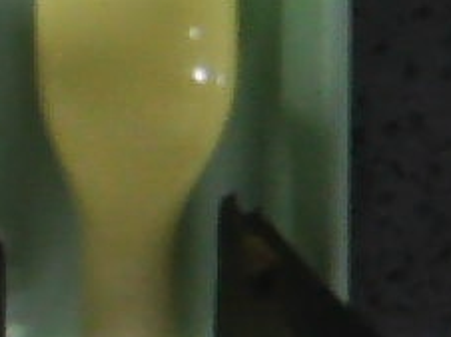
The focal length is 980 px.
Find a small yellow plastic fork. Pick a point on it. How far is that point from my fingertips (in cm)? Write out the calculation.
Where the fingertips would meet: at (112, 302), depth ≈ 11.7 cm
Small yellow plastic fork: at (136, 24), depth ≈ 12.0 cm
Forward = object depth - fingertip depth = 12.0 - 11.7 = 0.3 cm
Right of the fingertips ≈ 0.3 cm
Down from the fingertips ≈ -3.3 cm
Total distance = √(forward² + right² + down²) = √(0.3² + 0.3² + (-3.3)²) = 3.3 cm
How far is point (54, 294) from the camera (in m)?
0.136
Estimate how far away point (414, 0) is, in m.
0.126
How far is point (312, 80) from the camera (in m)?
0.123
